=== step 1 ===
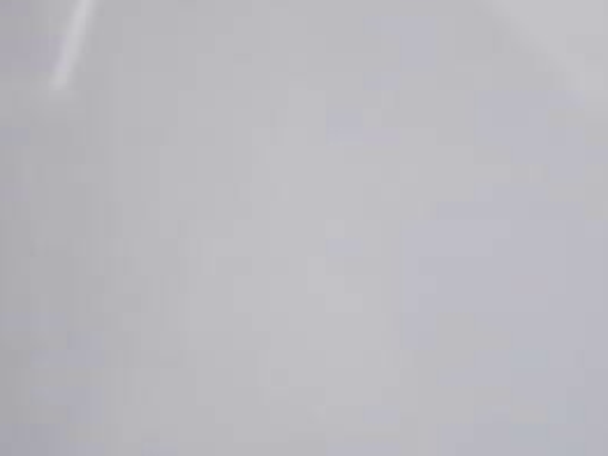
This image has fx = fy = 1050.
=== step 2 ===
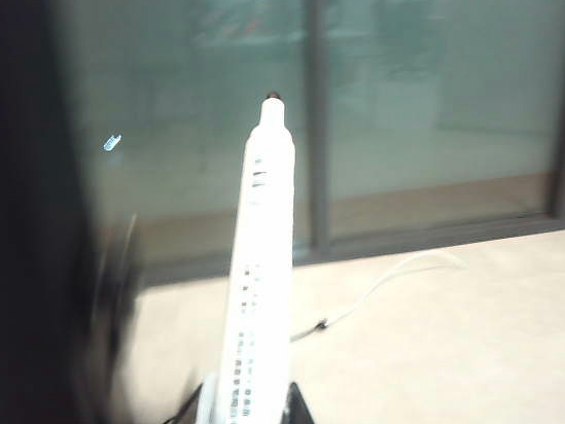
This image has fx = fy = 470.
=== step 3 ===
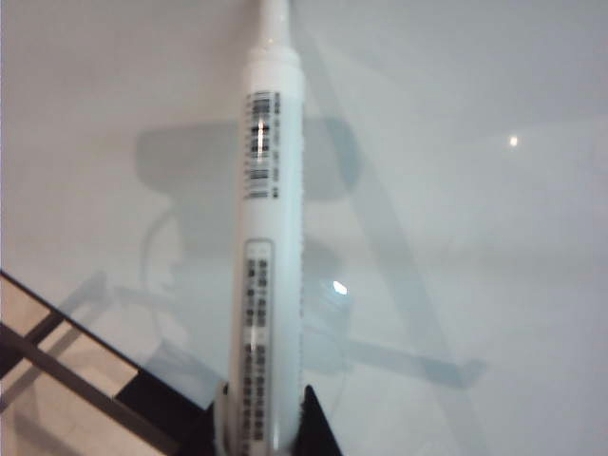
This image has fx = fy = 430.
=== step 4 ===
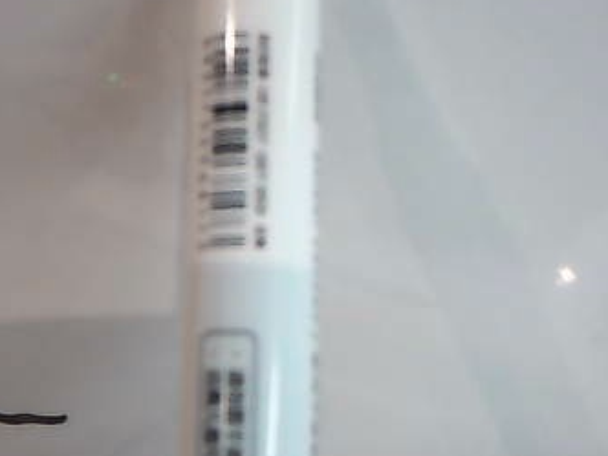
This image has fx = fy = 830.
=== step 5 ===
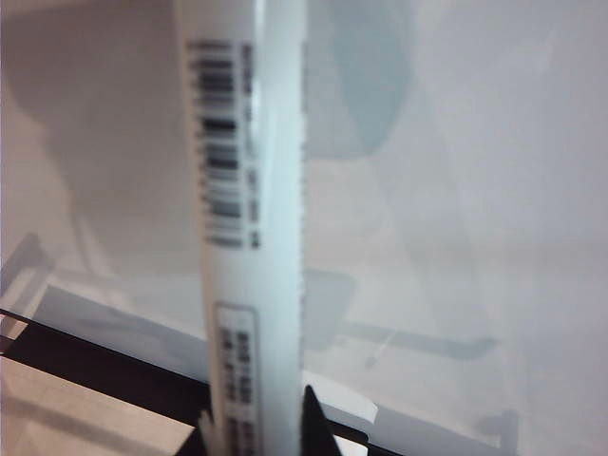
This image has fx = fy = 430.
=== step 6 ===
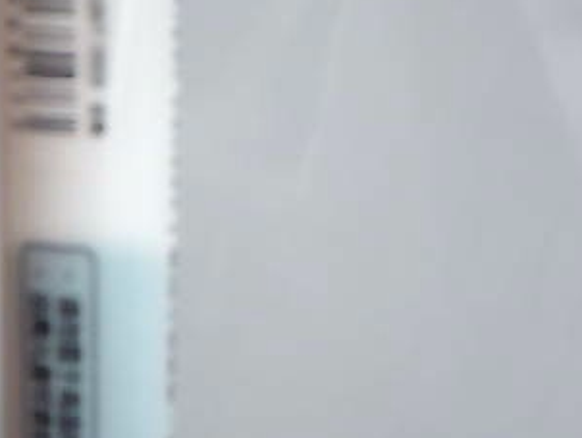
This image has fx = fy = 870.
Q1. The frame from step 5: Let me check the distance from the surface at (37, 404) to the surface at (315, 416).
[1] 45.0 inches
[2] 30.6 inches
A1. [1]

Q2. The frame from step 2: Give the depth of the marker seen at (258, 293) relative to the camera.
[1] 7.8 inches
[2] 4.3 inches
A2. [2]

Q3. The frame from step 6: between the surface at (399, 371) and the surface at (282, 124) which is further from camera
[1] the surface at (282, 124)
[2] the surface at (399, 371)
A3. [2]

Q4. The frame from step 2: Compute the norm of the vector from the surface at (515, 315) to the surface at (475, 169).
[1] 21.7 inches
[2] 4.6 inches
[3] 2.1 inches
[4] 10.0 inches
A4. [1]

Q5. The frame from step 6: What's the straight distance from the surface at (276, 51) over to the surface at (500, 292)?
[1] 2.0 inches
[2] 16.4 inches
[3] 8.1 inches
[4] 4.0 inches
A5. [3]

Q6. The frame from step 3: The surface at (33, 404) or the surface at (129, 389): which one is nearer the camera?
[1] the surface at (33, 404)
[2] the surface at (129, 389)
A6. [2]

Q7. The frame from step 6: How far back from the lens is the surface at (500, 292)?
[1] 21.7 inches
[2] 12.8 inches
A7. [1]

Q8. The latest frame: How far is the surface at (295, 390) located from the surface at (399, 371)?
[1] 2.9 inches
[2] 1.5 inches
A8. [1]

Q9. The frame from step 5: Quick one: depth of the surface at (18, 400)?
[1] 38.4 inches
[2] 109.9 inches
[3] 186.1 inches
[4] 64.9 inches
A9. [1]

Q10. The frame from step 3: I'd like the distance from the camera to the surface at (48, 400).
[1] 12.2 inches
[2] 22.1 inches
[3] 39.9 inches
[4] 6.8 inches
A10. [3]

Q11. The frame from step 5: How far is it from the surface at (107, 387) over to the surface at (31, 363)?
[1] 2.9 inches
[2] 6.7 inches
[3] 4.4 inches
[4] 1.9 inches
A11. [1]

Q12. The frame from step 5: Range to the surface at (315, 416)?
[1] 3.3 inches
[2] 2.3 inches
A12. [1]

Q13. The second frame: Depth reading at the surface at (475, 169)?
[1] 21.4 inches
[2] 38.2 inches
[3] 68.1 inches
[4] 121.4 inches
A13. [3]

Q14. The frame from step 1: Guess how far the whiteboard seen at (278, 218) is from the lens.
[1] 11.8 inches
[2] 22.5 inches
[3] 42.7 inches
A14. [1]

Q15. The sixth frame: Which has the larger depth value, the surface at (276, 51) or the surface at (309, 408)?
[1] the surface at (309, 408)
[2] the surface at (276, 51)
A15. [1]

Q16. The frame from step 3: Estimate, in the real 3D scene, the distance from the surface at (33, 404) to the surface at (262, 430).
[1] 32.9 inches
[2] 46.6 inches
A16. [2]

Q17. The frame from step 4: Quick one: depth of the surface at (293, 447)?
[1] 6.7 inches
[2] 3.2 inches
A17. [2]

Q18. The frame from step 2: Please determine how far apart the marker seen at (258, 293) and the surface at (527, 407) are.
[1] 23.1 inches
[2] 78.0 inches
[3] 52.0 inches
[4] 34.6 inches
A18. [3]

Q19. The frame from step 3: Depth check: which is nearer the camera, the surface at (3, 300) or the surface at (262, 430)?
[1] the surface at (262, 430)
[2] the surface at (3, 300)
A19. [1]

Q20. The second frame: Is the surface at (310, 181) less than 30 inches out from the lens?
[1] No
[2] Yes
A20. [1]

